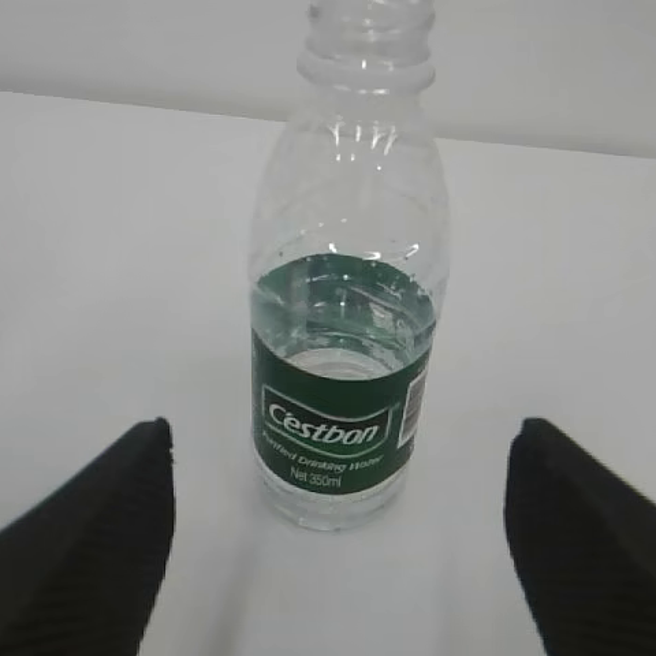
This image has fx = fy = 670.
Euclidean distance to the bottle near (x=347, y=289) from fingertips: 0.067 metres
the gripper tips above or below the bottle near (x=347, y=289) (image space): below
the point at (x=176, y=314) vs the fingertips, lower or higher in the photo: higher
